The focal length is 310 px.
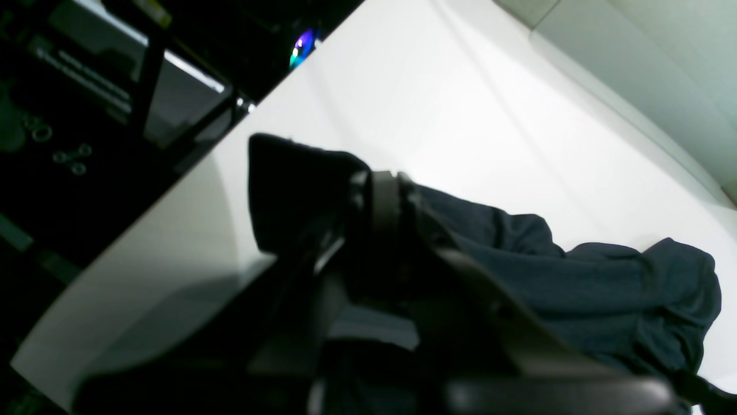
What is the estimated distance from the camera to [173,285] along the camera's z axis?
0.760ft

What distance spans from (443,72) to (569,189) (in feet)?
0.822

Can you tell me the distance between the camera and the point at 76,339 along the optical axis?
19.9 cm

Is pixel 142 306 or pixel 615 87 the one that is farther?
pixel 615 87

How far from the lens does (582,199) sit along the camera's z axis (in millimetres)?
452

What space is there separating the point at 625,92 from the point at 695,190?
0.763 feet

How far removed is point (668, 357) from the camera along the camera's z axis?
346 mm

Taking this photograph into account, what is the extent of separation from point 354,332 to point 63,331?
193 millimetres

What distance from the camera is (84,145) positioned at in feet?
2.001

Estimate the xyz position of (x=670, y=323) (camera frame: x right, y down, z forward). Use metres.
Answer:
(0.360, 0.137, 0.374)

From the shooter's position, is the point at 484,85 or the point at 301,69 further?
the point at 484,85

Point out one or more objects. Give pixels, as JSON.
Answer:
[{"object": "t-shirt", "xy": [604, 289]}]

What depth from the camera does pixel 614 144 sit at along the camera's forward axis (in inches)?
21.78

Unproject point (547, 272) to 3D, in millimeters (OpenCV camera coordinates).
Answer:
(183, 66, 331)

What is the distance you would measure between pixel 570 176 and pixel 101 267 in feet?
1.817

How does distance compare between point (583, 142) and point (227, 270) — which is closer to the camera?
point (227, 270)

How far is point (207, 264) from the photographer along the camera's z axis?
24.5 centimetres

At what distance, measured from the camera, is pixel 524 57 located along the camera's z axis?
0.575 metres
